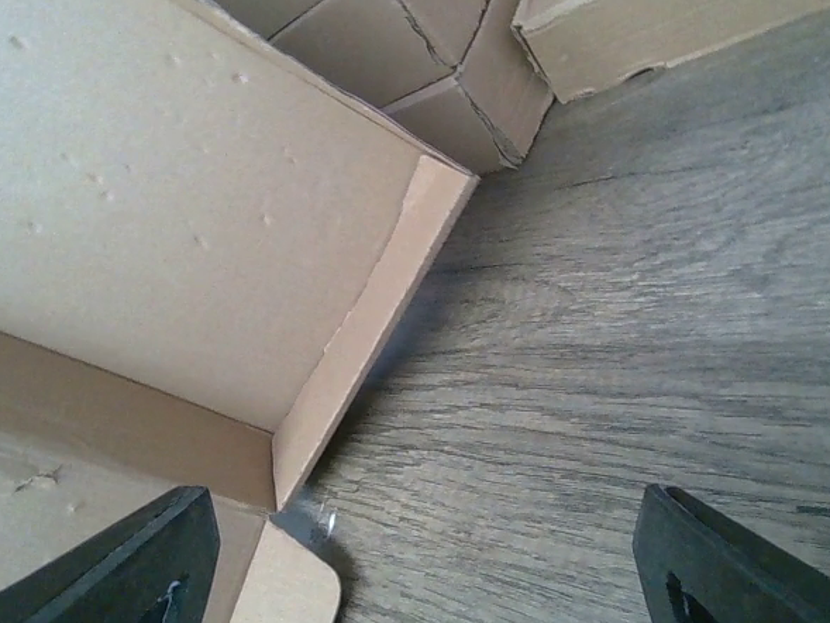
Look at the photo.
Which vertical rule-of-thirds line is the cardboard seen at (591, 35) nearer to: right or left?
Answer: Right.
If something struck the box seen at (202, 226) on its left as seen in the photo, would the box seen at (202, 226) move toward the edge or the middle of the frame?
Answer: The middle.
